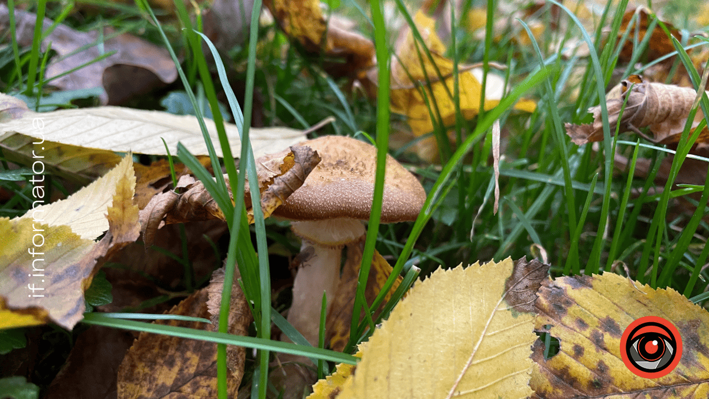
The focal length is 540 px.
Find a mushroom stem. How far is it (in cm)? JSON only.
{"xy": [319, 269], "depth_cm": 20.6}
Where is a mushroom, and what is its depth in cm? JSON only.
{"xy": [340, 218], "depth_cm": 18.9}
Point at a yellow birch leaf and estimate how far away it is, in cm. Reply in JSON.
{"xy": [456, 336], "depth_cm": 14.2}
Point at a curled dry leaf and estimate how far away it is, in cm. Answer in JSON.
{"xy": [205, 207], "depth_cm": 16.1}
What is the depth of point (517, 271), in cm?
15.3
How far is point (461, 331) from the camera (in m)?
0.14
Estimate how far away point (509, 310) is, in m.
0.15
